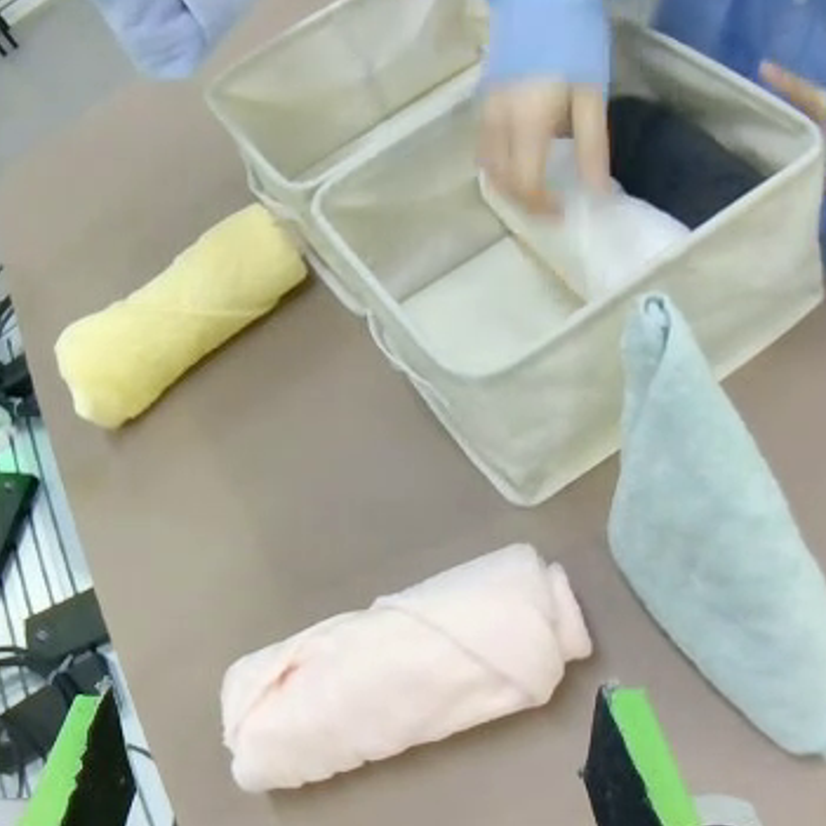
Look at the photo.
1. Does the yellow roll at (x=121, y=354) surpass 6.9 inches in width?
no
2. Does the pink roll at (x=457, y=653) surpass 7 inches in width?
no
3. What's the physical length of the pink roll at (x=457, y=653)?
8.3 inches
4. The yellow roll at (x=121, y=354) and the pink roll at (x=457, y=653): which one is nearer to the camera?
the pink roll
